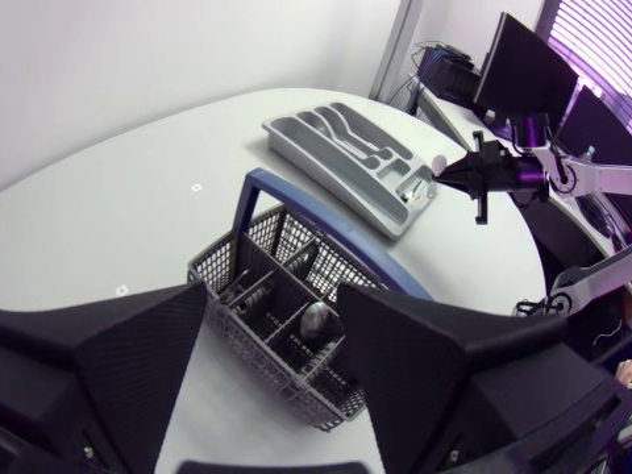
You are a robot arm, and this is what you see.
1. which of the surface at 275,320 and the surface at 248,228 does the camera see from farther away
The surface at 275,320.
2. Okay, the surface at 319,312 versus the surface at 150,36: which one's closer to the camera?
The surface at 319,312.
3. does the surface at 303,303 exceed 60 cm in distance from the camera
Nope.
4. Work out how far the surface at 104,217 is from the camera's viewpoint.
About 40.4 cm.
5. What's the distance to the surface at 240,282 from the camera position?
About 37.3 cm.
6. What distance separates the surface at 240,282 from the surface at 275,320?
About 6.8 cm.
